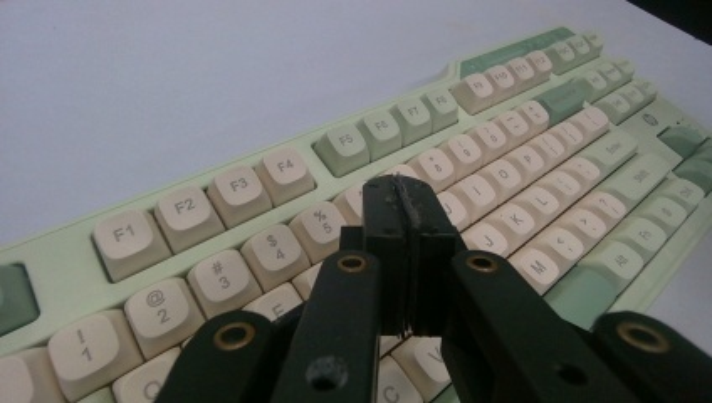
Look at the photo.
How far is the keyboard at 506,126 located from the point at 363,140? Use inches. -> 3.0 in
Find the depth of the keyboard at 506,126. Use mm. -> 177 mm
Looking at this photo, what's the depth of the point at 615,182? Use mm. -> 174 mm
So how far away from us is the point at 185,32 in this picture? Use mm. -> 238 mm
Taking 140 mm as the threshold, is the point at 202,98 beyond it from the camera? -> yes
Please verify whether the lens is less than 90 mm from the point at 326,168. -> no
